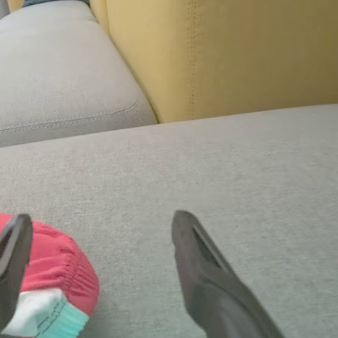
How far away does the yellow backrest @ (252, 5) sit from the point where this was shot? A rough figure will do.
Approximately 481 mm.
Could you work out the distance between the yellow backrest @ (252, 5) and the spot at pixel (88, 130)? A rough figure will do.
Approximately 281 mm.
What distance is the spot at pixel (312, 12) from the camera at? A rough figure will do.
Approximately 503 mm.
